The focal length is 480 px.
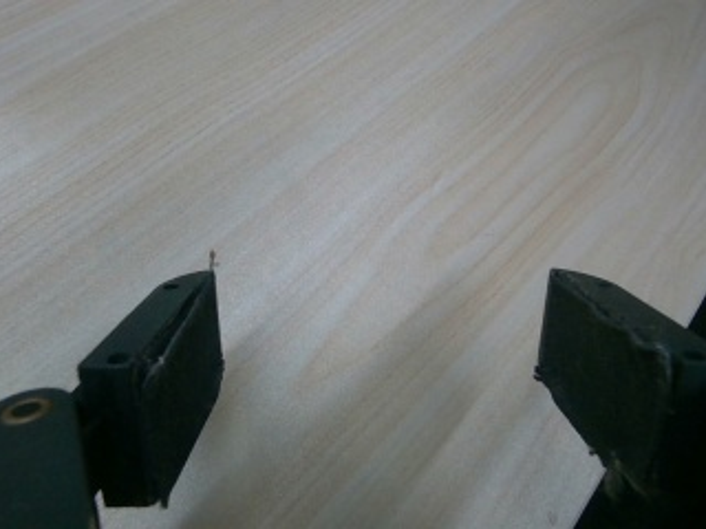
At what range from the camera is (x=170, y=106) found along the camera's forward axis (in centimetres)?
14.5

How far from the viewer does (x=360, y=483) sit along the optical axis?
0.353 feet

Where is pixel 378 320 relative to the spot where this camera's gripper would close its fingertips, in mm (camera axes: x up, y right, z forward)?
(-7, -1, 11)

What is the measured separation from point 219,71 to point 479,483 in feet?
0.463

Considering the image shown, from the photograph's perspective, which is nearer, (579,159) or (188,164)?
(188,164)

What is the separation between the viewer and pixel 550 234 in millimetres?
144

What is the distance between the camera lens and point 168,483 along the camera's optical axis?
2.73 inches

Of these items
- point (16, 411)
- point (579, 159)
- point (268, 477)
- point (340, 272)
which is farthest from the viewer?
point (579, 159)

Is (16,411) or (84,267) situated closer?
(16,411)

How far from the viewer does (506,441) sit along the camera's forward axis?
4.57 inches

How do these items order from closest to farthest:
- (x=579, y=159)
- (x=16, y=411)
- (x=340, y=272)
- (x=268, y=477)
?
(x=16, y=411), (x=268, y=477), (x=340, y=272), (x=579, y=159)

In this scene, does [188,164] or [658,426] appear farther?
[188,164]

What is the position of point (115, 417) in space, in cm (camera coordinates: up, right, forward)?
(-2.1, -3.2, 6.4)

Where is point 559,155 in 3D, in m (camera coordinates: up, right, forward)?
(0.036, 0.068, 0.158)

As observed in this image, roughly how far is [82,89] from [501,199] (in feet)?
0.434

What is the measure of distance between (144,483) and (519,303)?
0.336ft

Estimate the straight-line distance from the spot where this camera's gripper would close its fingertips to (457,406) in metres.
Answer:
0.033

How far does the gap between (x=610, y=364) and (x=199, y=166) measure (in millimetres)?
114

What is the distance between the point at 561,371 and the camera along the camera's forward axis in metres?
0.088

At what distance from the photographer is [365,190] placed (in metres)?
0.142

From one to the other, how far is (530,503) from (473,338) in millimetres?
40

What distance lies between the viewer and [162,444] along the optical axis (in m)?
0.068

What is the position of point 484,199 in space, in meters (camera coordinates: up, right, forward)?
(0.020, 0.040, 0.146)

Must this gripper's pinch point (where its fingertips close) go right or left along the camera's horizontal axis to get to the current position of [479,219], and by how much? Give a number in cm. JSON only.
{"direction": "right", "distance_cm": 3.0}

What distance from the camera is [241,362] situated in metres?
0.115

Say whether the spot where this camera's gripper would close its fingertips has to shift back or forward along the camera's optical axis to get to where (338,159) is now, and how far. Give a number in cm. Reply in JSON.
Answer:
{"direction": "forward", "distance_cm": 3.1}
